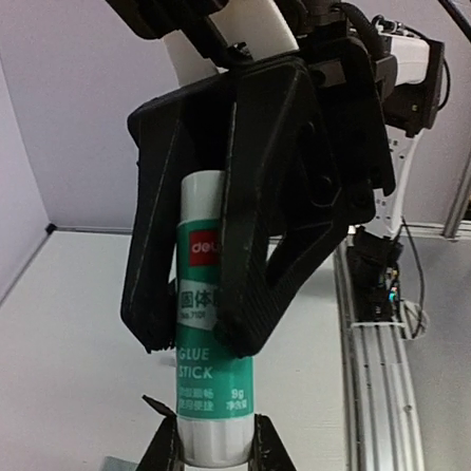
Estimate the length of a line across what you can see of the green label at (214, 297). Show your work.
Actual span ~ 4.7 cm
Opposite edges: (214, 220), (214, 418)
Apparent span = 418 - 220 = 198 px
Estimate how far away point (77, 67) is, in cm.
64.3
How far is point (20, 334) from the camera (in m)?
0.63
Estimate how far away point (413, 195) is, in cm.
75.6
